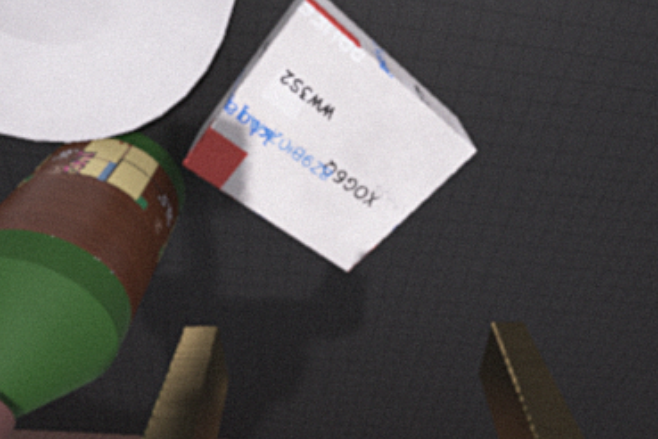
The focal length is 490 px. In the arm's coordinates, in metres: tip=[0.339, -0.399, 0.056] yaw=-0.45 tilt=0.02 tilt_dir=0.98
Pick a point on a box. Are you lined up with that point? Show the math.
Box: at (329, 134)
Spot straight below the gripper: (341, 156)
Error right in the image ≈ -0.006 m
Error up in the image ≈ 0.010 m
Image right, in the arm's axes = (cos(yaw), sin(yaw)) = (cos(-0.45), sin(-0.45)) = (0.900, -0.435)
Image up, in the arm's axes = (-sin(yaw), cos(yaw)) = (0.435, 0.900)
Move = error right × image right + error up × image up = -0.006 × (0.900, -0.435) + 0.010 × (0.435, 0.900) = (-0.001, 0.012) m
Target = tip + move = (0.339, -0.399) + (-0.001, 0.012) = (0.338, -0.387) m
Length of the move = √((-0.001)² + 0.012²) = 0.012 m
Lined up (within 0.02 m)? 0.012 < 0.02, so yes
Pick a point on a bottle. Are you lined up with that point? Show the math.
Bottle: at (34, 300)
Spot straight below the gripper: (341, 156)
Error right in the image ≈ -0.105 m
Error up in the image ≈ -0.014 m
Image right, in the arm's axes = (cos(yaw), sin(yaw)) = (cos(-0.45), sin(-0.45)) = (0.900, -0.435)
Image up, in the arm's axes = (-sin(yaw), cos(yaw)) = (0.435, 0.900)
Move = error right × image right + error up × image up = -0.105 × (0.900, -0.435) + (-0.014) × (0.435, 0.900) = (-0.101, 0.033) m
Target = tip + move = (0.339, -0.399) + (-0.101, 0.033) = (0.238, -0.366) m
Length of the move = √((-0.101)² + 0.033²) = 0.106 m
Lined up (within 0.02 m)? 0.106 ≥ 0.02, so no
